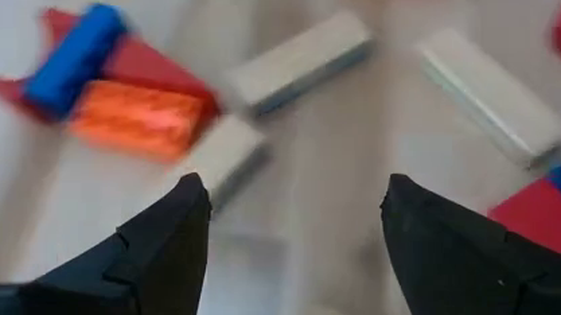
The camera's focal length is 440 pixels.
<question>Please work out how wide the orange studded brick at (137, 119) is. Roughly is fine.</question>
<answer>~3cm.</answer>
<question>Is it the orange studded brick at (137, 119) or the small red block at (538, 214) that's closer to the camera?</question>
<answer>The small red block.</answer>
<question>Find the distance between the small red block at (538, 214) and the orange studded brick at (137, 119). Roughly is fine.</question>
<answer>~18cm.</answer>
